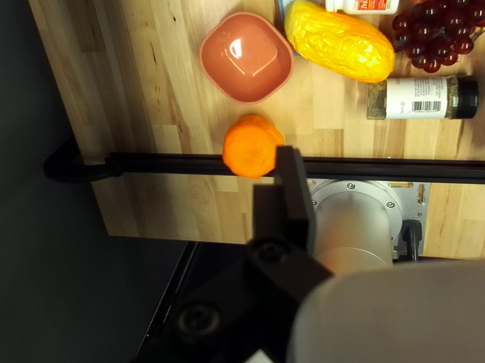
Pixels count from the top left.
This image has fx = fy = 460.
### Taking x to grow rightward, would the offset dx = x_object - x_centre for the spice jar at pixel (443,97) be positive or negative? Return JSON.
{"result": "positive"}

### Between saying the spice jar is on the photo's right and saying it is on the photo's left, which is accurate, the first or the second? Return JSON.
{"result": "the first"}

